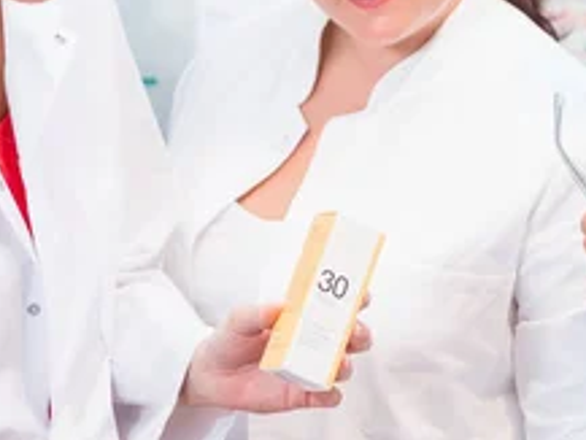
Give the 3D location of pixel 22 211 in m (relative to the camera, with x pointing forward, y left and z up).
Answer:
(2.51, 0.32, 0.01)

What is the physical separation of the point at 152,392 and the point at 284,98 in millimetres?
450

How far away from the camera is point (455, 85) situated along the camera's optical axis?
104 inches

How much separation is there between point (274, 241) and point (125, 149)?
22cm

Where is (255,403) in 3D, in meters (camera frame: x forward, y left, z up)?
(2.48, 0.04, -0.21)

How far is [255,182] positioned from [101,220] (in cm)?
24

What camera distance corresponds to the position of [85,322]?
2482 mm

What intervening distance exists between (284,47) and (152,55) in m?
1.65

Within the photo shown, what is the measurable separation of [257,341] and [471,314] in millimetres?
262

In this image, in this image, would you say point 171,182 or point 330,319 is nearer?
point 330,319

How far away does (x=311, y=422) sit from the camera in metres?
2.59

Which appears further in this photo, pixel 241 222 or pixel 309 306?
pixel 241 222

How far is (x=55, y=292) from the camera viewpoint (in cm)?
247

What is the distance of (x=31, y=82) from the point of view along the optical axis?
2533mm

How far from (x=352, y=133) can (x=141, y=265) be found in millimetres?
310

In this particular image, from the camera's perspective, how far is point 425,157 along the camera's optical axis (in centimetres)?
261

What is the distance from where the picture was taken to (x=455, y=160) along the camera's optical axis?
2.59m

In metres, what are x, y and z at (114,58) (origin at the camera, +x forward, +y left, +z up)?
(2.69, 0.23, 0.21)

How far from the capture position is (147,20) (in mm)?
4444

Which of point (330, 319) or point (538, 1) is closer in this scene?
point (330, 319)

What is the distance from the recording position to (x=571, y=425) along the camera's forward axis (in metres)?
2.47
